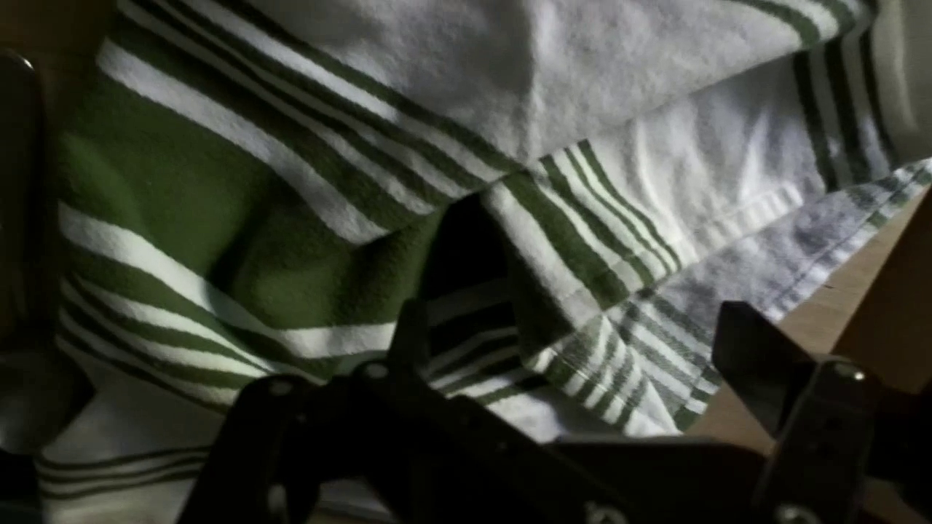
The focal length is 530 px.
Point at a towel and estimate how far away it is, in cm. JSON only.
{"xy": [574, 168], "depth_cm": 21.5}
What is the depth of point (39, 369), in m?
0.262
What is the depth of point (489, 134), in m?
0.188
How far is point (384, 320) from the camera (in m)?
0.224
